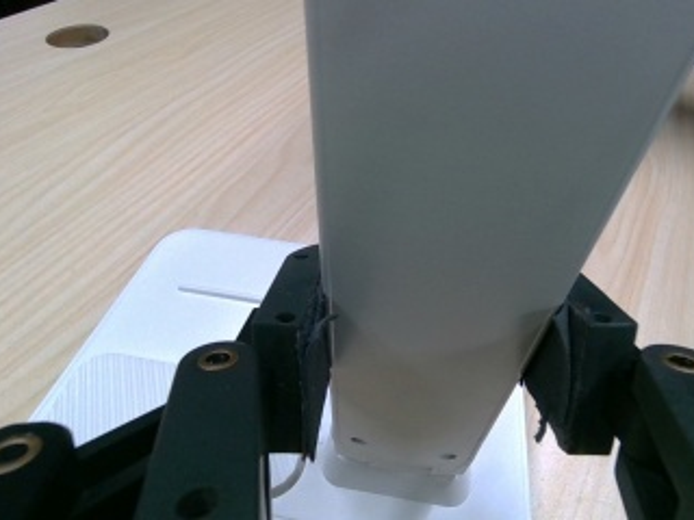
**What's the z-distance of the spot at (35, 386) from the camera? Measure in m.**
0.196 meters from the camera.

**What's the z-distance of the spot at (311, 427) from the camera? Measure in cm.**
Its depth is about 8.3 centimeters.

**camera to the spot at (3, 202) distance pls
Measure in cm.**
The spot at (3, 202) sits about 27.3 centimeters away.

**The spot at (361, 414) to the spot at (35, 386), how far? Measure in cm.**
Best guess: 14.9 centimeters.

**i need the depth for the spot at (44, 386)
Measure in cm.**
I'd say 19.6 centimeters.

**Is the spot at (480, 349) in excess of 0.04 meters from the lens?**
Yes.

